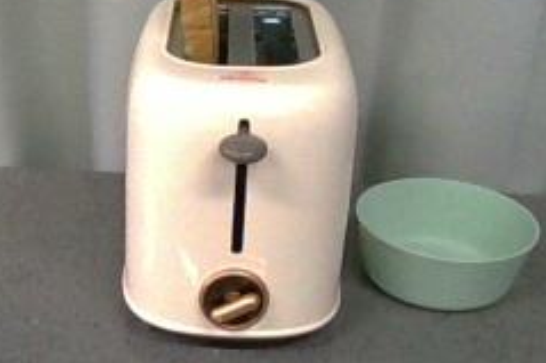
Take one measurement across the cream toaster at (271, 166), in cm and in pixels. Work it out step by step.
Physical size ≈ 12.3 cm
Opposite edges: (125, 160), (351, 170)
Apparent size = √((351 − 125)² + (170 − 160)²) = 226 px
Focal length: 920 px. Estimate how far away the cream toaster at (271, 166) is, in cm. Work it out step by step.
Depth = focal length × physical size ÷ apparent size = 920 × 12.3 ÷ 226 = 50.1 cm
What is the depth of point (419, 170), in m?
0.74
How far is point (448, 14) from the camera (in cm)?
67.3
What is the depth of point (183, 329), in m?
0.54
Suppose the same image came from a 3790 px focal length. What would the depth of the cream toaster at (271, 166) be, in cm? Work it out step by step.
Depth = focal length × physical size ÷ apparent size = 3790 × 12.3 ÷ 226 = 206.3 cm
